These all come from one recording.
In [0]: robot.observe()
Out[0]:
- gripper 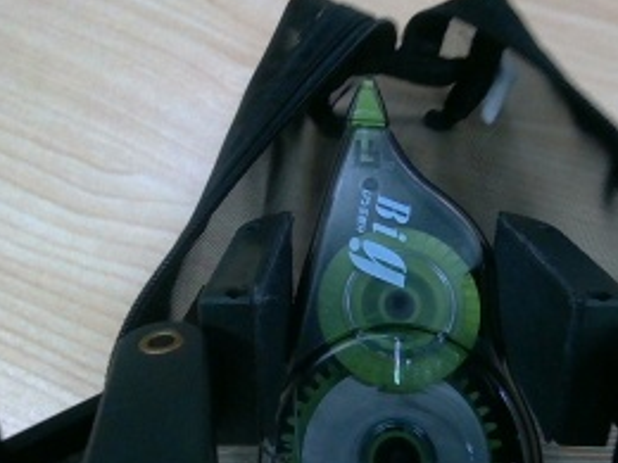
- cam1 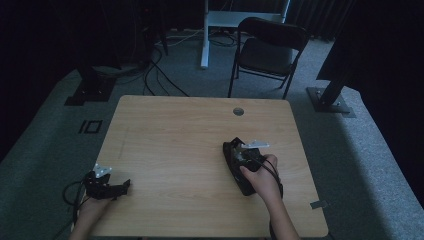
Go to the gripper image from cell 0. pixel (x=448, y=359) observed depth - 0.09 metres
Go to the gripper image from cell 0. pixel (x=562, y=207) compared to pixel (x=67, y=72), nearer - pixel (x=562, y=207)
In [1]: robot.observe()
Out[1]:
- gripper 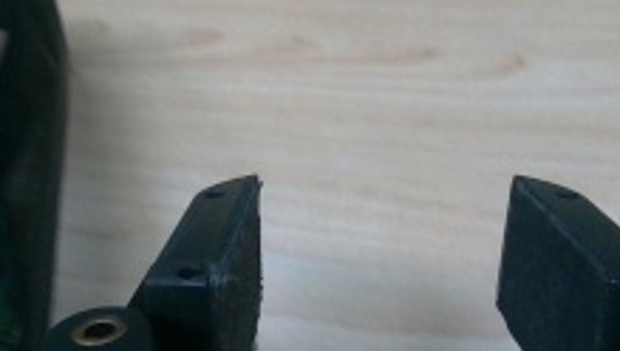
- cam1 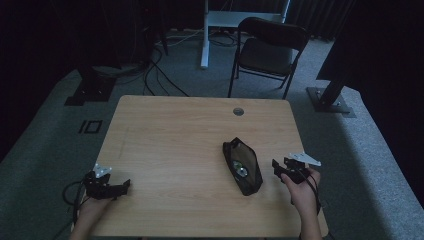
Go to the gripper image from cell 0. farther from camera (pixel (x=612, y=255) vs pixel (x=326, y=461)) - pixel (x=612, y=255)
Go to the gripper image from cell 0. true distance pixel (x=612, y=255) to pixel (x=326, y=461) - 0.14 metres
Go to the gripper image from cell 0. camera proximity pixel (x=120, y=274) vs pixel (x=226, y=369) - pixel (x=226, y=369)
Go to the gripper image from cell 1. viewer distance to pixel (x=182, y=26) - 0.25 metres
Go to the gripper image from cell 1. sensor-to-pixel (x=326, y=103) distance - 0.22 metres
